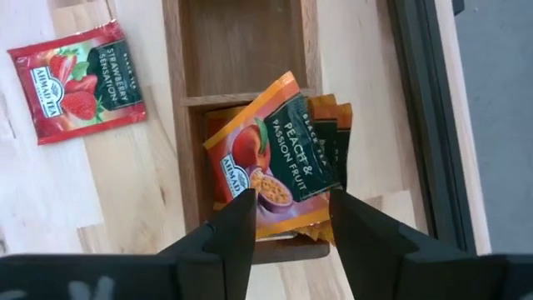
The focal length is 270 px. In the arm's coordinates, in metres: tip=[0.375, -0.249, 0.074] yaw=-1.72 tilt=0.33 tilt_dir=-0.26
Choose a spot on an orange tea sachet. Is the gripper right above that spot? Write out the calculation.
Orange tea sachet: pixel (275, 158)
Spot straight below the gripper: (288, 193)
Error right in the picture ≈ -0.005 m
Error up in the picture ≈ 0.015 m
Picture right, in the arm's axes = (cos(yaw), sin(yaw)) = (cos(-1.72), sin(-1.72)) = (-0.149, -0.989)
Picture up, in the arm's axes = (-sin(yaw), cos(yaw)) = (0.989, -0.149)
Move = error right · picture right + error up · picture up = -0.005 · (-0.149, -0.989) + 0.015 · (0.989, -0.149) = (0.016, 0.003) m
New position = tip + move = (0.375, -0.249) + (0.016, 0.003) = (0.391, -0.246) m
Length of the move = √(0.016² + 0.003²) = 0.016 m
Lined up (within 0.02 m)? 0.016 < 0.02, so yes
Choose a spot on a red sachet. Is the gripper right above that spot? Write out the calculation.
Red sachet: pixel (79, 79)
Spot straight below the gripper: (288, 193)
Error right in the picture ≈ -0.130 m
Error up in the picture ≈ 0.063 m
Picture right, in the arm's axes = (cos(yaw), sin(yaw)) = (cos(-1.72), sin(-1.72)) = (-0.149, -0.989)
Picture up, in the arm's axes = (-sin(yaw), cos(yaw)) = (0.989, -0.149)
Move = error right · picture right + error up · picture up = -0.130 · (-0.149, -0.989) + 0.063 · (0.989, -0.149) = (0.082, 0.119) m
New position = tip + move = (0.375, -0.249) + (0.082, 0.119) = (0.457, -0.130) m
Length of the move = √(0.082² + 0.119²) = 0.145 m
Lined up (within 0.02 m)? 0.145 ≥ 0.02, so no
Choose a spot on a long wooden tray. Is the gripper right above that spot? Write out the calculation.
Long wooden tray: pixel (179, 125)
Spot straight below the gripper: (288, 193)
Error right in the picture ≈ -0.054 m
Error up in the picture ≈ 0.031 m
Picture right, in the arm's axes = (cos(yaw), sin(yaw)) = (cos(-1.72), sin(-1.72)) = (-0.149, -0.989)
Picture up, in the arm's axes = (-sin(yaw), cos(yaw)) = (0.989, -0.149)
Move = error right · picture right + error up · picture up = -0.054 · (-0.149, -0.989) + 0.031 · (0.989, -0.149) = (0.039, 0.049) m
New position = tip + move = (0.375, -0.249) + (0.039, 0.049) = (0.414, -0.200) m
Length of the move = √(0.039² + 0.049²) = 0.063 m
Lined up (within 0.02 m)? 0.063 ≥ 0.02, so no
